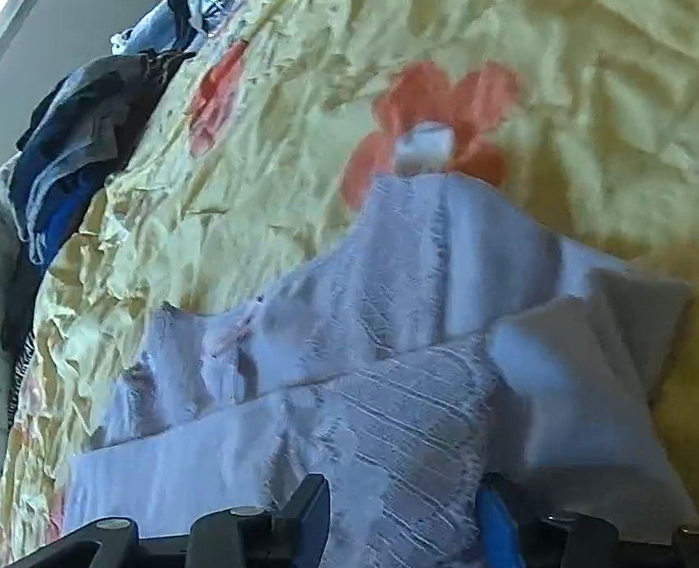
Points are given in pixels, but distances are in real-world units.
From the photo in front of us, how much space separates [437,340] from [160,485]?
192 mm

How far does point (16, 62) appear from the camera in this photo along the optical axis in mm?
1821

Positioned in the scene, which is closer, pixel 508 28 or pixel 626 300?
pixel 626 300

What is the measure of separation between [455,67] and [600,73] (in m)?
0.07

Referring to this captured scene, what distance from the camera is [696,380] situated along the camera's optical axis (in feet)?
0.41

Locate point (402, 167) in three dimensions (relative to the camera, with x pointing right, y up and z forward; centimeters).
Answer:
(2.1, 4.7, 24.6)

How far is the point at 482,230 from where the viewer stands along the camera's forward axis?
179mm

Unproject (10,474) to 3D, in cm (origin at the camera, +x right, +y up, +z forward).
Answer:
(-46.5, -24.3, 71.1)

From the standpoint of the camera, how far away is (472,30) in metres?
0.24

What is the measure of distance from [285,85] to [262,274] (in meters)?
0.14

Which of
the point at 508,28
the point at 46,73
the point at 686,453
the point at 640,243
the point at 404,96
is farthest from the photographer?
the point at 46,73

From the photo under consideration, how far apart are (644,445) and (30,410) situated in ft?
2.20

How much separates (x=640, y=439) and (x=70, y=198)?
0.73 meters

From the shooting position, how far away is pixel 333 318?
9.37 inches

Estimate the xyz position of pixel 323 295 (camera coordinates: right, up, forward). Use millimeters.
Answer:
(-11, -5, 252)

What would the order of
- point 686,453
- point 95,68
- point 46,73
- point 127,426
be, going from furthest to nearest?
point 46,73 → point 95,68 → point 127,426 → point 686,453

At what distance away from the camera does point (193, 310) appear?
1.185 feet

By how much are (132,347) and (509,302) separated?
12.64 inches

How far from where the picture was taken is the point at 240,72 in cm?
48.9

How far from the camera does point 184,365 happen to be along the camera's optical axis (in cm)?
32.9

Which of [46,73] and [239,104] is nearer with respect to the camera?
[239,104]

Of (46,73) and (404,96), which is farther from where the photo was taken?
(46,73)

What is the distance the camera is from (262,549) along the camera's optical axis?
87mm
